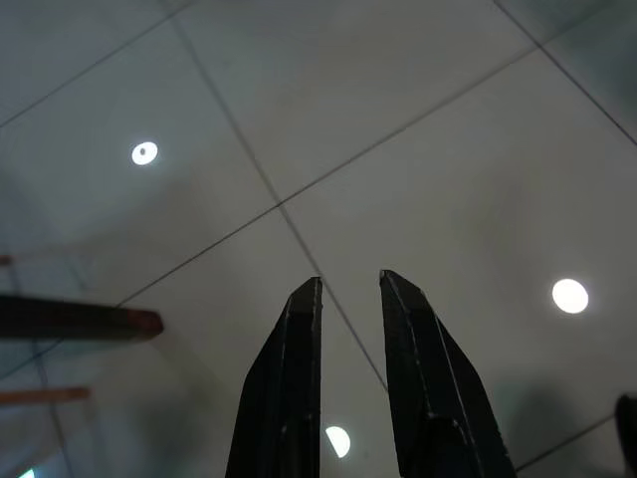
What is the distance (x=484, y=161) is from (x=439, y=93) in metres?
0.170

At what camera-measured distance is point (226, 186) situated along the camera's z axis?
864mm

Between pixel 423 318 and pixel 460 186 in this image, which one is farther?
pixel 460 186

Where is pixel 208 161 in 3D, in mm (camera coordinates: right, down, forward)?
(-245, -161, 878)

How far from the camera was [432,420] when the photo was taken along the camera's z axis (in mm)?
67

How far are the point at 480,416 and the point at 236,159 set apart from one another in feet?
2.787

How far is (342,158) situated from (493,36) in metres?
0.414

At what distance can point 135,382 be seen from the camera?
0.818 m

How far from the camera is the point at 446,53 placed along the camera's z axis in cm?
85.2

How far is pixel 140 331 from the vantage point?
770mm

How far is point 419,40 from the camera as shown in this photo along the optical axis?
2.830ft

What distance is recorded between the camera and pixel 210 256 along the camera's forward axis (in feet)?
2.721

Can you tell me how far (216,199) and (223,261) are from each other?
13.7 cm

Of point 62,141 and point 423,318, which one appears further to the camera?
point 62,141

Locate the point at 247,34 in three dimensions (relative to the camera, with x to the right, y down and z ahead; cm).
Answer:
(-17.0, -45.9, 92.3)

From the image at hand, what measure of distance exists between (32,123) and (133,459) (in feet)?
2.542

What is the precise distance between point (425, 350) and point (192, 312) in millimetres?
800

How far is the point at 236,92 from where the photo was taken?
896 millimetres

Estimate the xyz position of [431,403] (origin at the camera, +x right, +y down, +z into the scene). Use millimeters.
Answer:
(18, 28, 68)

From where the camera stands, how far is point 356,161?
2.654 ft
